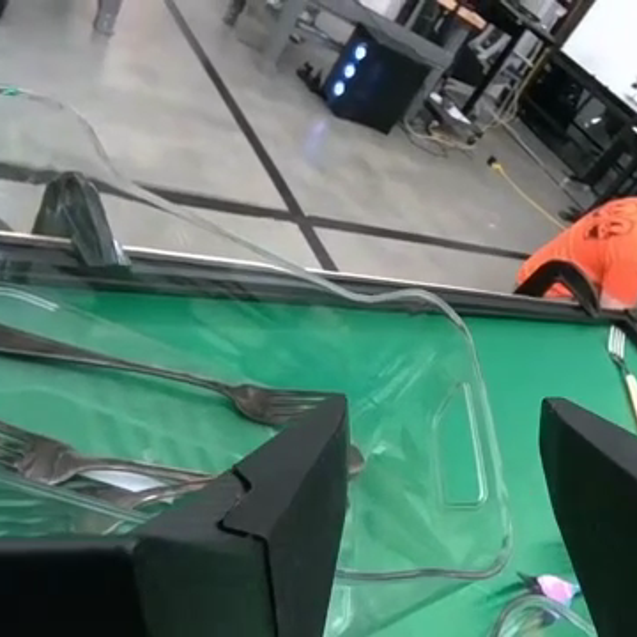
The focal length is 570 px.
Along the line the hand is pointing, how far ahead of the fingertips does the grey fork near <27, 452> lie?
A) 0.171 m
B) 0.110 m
B) 0.110 m
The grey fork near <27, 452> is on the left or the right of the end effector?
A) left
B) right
A) left
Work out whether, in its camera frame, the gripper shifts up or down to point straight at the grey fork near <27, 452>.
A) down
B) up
A) down
